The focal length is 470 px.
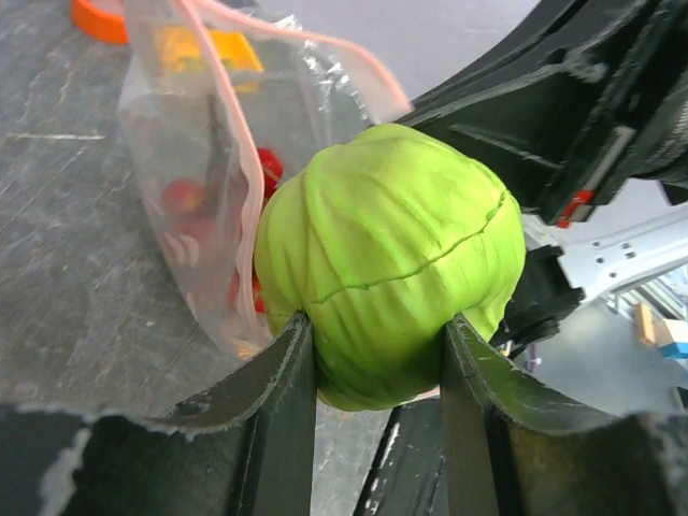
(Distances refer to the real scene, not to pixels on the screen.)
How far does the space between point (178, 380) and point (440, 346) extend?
30.0cm

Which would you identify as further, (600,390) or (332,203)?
(600,390)

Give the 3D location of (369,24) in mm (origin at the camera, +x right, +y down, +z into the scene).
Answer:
(37, -334, 661)

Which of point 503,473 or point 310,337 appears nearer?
point 503,473

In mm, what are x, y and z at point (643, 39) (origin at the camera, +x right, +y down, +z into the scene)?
(107, -78, 155)

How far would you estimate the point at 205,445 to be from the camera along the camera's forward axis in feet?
0.165

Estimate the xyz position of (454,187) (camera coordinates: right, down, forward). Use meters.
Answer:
(0.031, -0.020, 0.128)

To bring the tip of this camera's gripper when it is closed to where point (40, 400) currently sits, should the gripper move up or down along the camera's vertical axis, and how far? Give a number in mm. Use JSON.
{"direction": "down", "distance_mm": 76}

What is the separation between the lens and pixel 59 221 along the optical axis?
0.391m

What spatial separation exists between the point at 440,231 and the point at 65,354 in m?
0.326

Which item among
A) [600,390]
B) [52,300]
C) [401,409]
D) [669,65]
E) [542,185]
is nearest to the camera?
[669,65]

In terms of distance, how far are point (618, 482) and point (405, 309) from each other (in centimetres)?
8.4

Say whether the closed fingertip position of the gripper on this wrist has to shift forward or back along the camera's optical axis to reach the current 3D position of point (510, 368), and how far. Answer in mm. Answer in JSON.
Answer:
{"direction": "back", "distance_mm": 58}

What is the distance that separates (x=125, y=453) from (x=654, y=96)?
0.662ft

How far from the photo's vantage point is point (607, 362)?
0.655 m

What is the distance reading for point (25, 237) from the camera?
0.374 metres

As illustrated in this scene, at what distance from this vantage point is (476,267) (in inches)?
4.89

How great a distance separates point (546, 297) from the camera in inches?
16.82

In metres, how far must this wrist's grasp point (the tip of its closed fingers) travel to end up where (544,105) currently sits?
0.107

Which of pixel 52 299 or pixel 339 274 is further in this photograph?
pixel 52 299

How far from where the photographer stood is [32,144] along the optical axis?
16.27 inches

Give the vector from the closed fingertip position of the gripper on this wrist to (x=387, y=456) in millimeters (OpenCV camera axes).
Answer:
(29, 163, 274)

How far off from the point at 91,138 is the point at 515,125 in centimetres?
39.9

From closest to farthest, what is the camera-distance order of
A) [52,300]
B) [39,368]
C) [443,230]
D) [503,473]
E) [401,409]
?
[503,473] → [443,230] → [39,368] → [52,300] → [401,409]

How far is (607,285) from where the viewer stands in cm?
42.1

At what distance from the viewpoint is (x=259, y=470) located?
67 mm

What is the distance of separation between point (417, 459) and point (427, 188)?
1.231ft
